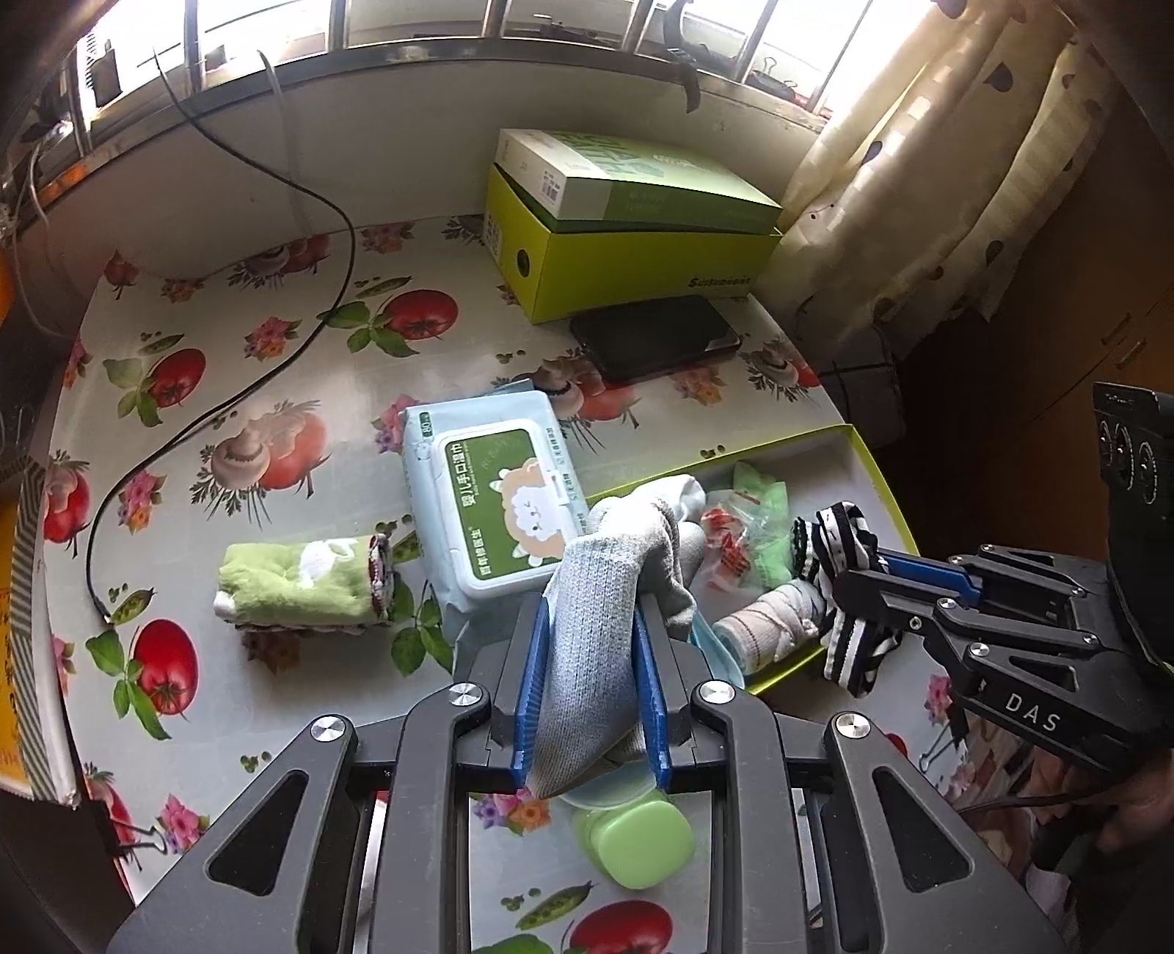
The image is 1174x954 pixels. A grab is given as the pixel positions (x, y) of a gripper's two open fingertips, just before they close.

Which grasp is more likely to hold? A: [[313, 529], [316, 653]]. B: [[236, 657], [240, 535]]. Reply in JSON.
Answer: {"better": "A", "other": "off_balance"}

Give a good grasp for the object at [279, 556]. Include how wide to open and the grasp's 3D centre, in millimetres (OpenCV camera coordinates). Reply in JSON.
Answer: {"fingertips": [[310, 649], [310, 533]], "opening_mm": 74, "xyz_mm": [-168, 59, 234]}

